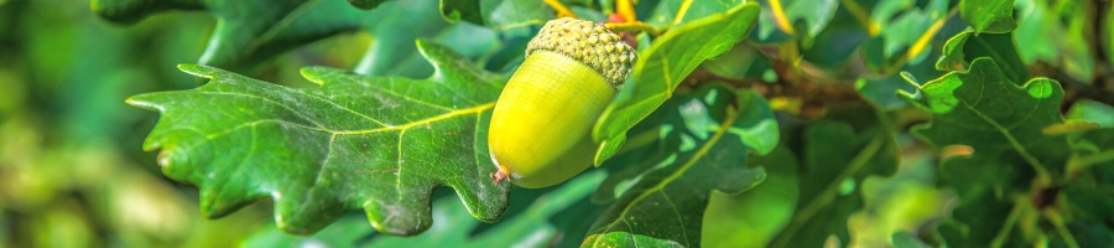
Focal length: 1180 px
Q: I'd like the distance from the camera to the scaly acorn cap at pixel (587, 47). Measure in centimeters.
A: approx. 20.9 cm
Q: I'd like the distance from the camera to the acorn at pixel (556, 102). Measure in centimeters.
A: approx. 19.8 cm
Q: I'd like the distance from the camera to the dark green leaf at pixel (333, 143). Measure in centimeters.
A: approx. 19.6 cm
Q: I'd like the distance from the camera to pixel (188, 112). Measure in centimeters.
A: approx. 18.8 cm
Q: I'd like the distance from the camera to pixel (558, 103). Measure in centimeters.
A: approx. 19.8 cm
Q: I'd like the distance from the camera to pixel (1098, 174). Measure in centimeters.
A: approx. 26.5 cm
